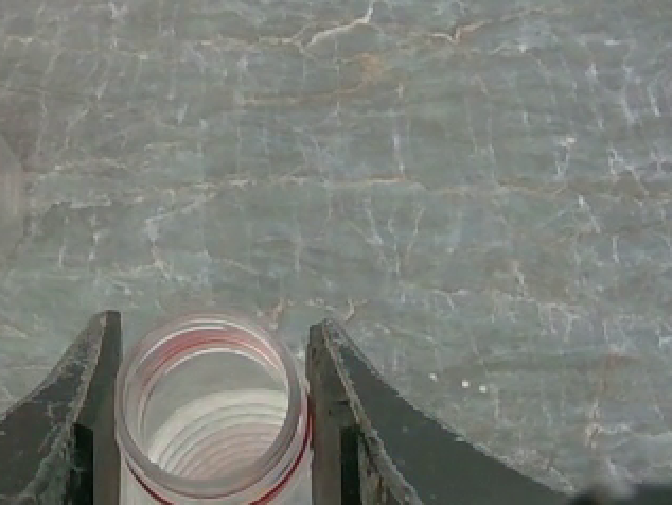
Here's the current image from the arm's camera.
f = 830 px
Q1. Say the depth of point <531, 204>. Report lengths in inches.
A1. 15.6 in.

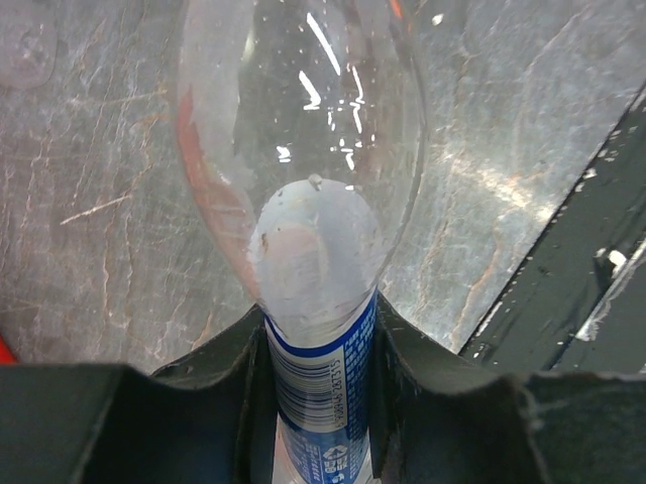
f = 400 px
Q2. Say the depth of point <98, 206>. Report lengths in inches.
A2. 12.8 in.

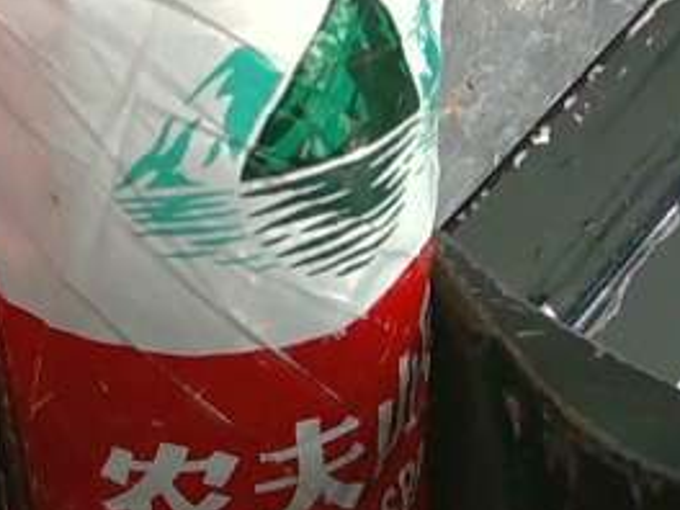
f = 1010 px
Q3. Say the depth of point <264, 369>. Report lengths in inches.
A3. 3.8 in.

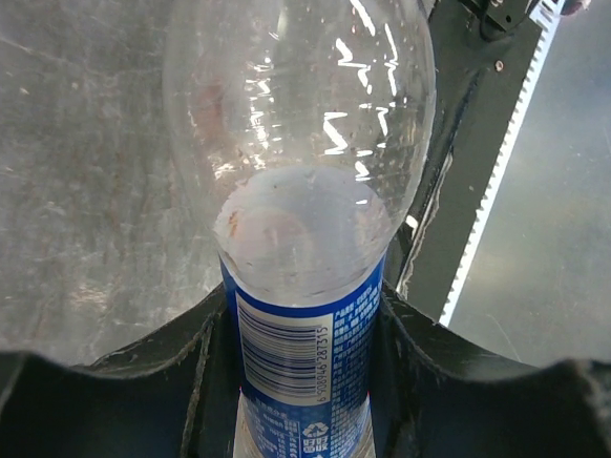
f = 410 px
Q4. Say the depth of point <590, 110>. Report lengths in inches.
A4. 16.2 in.

